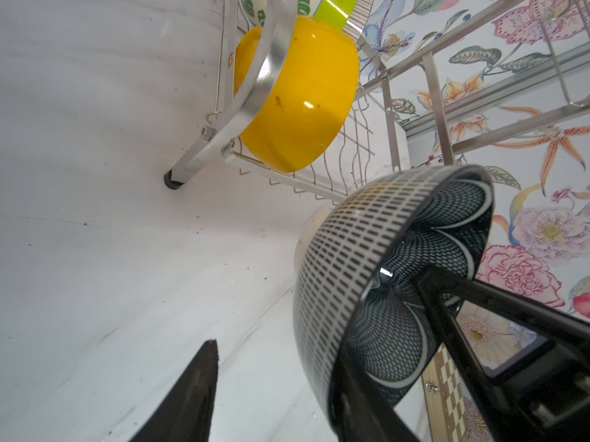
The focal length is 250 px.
From this vantage point, how far off is the spot at pixel 104,348? Answer in a sentence. I'd estimate 162mm.
From this vantage point, how far off is the spot at pixel 231,151? Answer in a sentence. I'd estimate 163mm.
From this vantage point, how far off is the spot at pixel 197,416? Answer in a sentence. I'd estimate 70mm.
